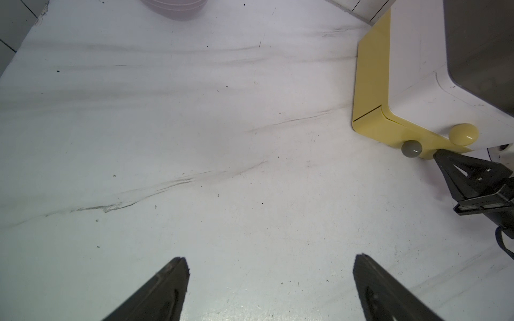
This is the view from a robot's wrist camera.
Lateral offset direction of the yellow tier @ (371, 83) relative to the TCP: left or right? right
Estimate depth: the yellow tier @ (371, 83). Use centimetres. 30.4 cm
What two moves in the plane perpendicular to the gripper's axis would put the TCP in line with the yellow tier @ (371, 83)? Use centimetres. right: 17.8 cm, then up: 6.0 cm
